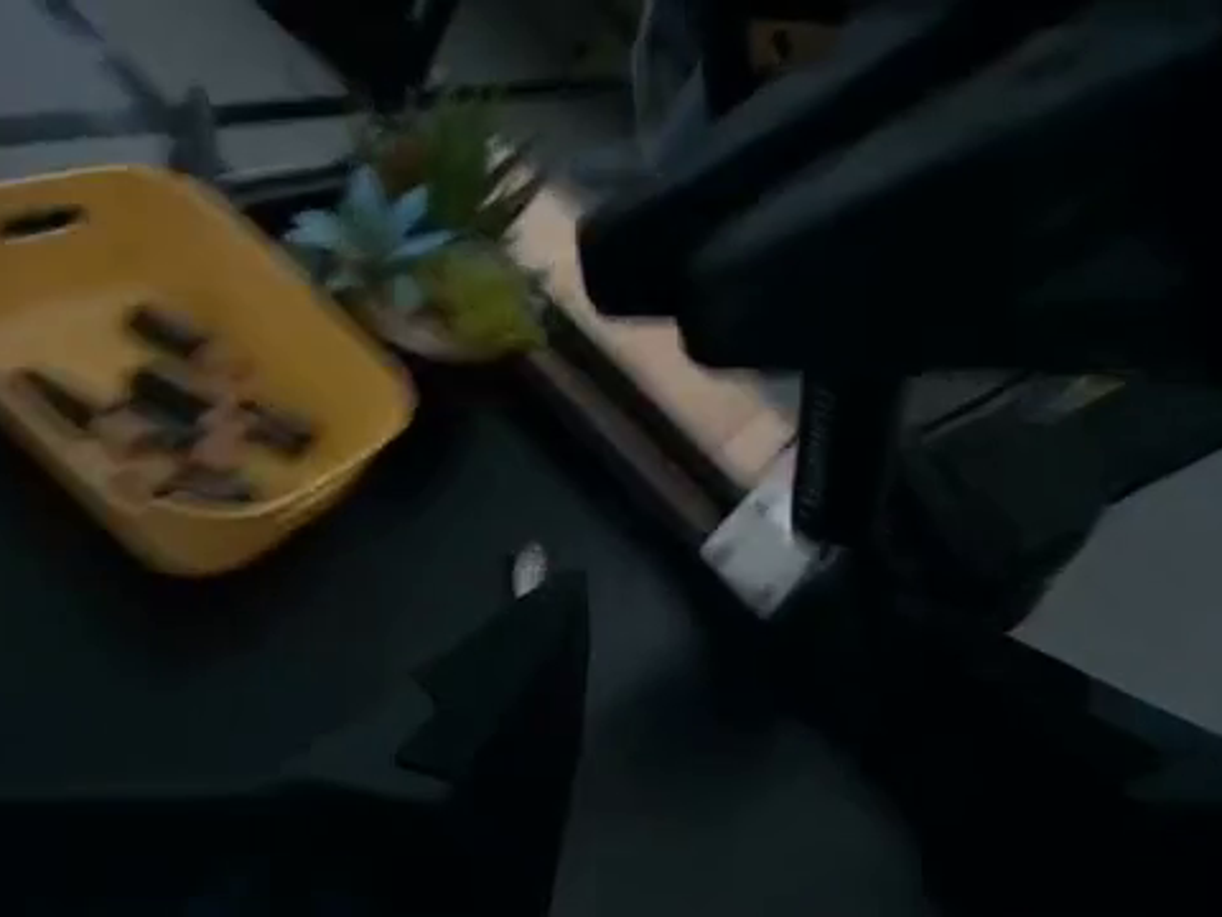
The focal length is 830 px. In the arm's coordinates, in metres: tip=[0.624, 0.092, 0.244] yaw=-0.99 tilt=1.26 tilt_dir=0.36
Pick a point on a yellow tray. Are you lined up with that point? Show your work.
Yellow tray: at (39, 253)
Where the gripper would land if lowered vertically: (718, 609)
Error right in the picture ~ -0.165 m
Error up in the picture ~ 0.213 m
Picture right, in the arm's axes = (cos(yaw), sin(yaw)) = (cos(-0.99), sin(-0.99)) = (0.549, -0.836)
Picture up, in the arm's axes = (-sin(yaw), cos(yaw)) = (0.836, 0.549)
Move = error right * picture right + error up * picture up = -0.165 * (0.549, -0.836) + 0.213 * (0.836, 0.549) = (0.087, 0.255) m
Target = tip + move = (0.624, 0.092) + (0.087, 0.255) = (0.711, 0.347) m
Length of the move = sqrt(0.087**2 + 0.255**2) = 0.269 m
Lined up (within 0.02 m)? 0.269 >= 0.02, so no
